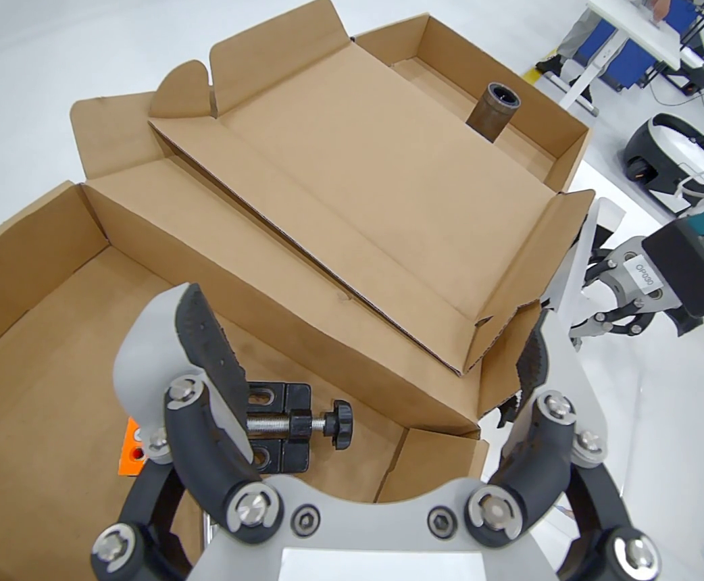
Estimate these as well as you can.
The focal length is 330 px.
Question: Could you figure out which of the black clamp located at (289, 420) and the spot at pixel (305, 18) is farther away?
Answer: The spot at pixel (305, 18)

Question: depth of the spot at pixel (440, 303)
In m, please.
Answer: Roughly 0.266 m

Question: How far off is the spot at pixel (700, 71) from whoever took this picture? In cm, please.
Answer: Roughly 230.2 cm

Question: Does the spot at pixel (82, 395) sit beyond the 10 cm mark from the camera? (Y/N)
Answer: Y

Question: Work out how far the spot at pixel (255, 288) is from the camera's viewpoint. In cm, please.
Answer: Roughly 20.9 cm

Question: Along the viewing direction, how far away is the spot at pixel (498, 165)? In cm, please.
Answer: Roughly 35.2 cm

